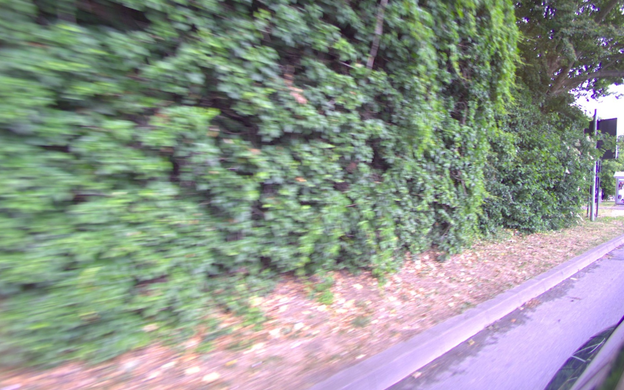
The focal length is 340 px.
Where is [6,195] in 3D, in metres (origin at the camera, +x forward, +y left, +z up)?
(1.83, 1.66, 0.00)

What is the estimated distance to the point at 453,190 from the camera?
544 cm

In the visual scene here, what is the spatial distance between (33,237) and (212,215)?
1239 mm

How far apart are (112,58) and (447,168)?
455 cm

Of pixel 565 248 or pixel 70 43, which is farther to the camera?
pixel 565 248

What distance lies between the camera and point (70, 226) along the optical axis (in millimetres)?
2090

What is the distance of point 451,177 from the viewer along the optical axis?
599cm

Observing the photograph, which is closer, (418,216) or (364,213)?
(364,213)

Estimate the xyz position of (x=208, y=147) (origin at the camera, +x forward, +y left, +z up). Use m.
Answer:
(2.50, 0.77, 0.34)

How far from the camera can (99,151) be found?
2.09 m

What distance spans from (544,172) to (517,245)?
2.95 metres

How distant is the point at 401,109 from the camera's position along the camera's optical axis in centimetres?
416

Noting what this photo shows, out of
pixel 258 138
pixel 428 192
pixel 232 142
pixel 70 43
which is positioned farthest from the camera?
pixel 428 192

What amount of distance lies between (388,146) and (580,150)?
9588 millimetres

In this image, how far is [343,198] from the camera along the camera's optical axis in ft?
12.6

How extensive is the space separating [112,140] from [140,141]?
0.98 ft

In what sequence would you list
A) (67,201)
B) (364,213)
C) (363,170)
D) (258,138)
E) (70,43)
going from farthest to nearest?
(363,170)
(364,213)
(258,138)
(67,201)
(70,43)

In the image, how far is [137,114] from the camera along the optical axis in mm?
2460

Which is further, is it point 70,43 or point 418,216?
point 418,216

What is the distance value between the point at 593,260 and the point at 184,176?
8256mm

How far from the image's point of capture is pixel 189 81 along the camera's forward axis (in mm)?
2397

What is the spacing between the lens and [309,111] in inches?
137

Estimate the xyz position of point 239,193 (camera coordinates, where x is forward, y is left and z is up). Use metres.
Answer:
(3.27, 0.70, 0.01)
